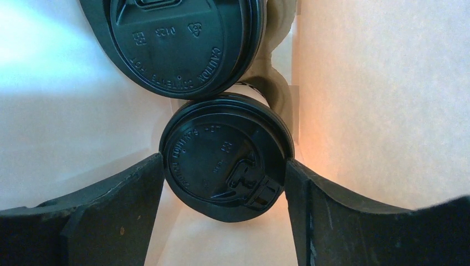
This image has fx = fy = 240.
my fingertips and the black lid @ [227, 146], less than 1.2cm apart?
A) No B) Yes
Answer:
A)
